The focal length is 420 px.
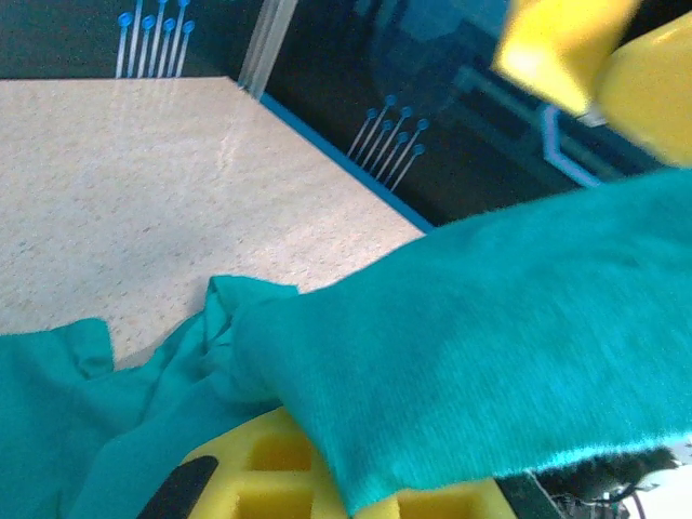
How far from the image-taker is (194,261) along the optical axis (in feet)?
1.45

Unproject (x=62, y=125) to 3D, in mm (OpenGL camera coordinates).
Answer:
(-337, 158, -495)

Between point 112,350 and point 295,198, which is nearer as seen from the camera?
point 112,350

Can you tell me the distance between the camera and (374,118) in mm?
761

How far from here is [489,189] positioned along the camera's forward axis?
0.70 metres

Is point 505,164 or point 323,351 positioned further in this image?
point 505,164

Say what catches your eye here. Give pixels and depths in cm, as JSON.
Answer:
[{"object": "t-shirt", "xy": [487, 357], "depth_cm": 5.7}]

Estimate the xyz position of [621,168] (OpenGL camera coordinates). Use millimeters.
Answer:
(395, 130, -598)

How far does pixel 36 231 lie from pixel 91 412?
19.6 centimetres

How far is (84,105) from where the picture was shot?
0.54 m

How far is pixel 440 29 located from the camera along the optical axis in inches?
25.81

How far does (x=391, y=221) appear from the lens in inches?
27.54

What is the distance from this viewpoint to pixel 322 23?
746mm

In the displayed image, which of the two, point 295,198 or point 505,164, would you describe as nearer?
point 295,198

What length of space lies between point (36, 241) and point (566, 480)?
0.56 metres

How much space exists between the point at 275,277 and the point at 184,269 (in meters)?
0.10

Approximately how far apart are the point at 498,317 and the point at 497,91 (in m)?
0.68

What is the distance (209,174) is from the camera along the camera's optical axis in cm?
56.0
